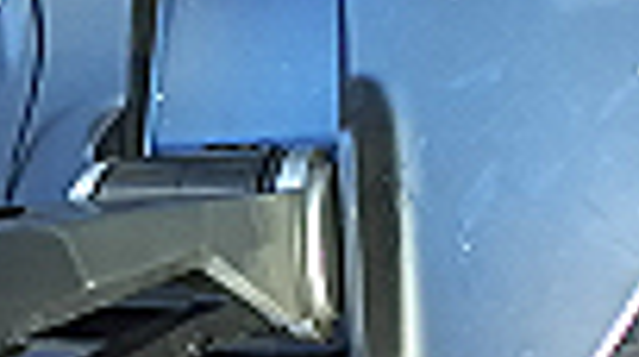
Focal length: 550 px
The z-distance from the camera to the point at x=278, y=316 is 0.304 m.
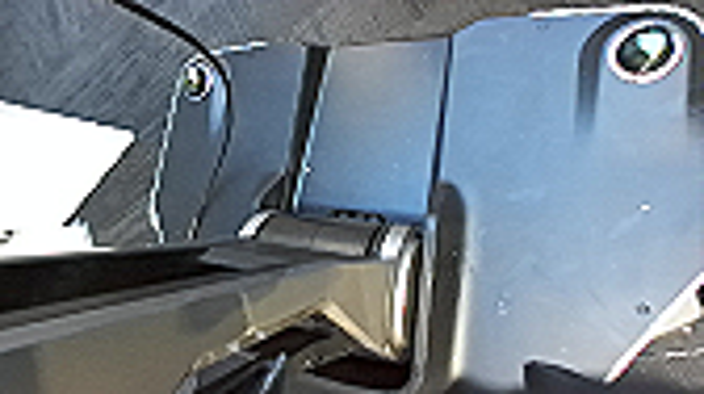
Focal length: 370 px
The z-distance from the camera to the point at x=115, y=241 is 1.004 m.
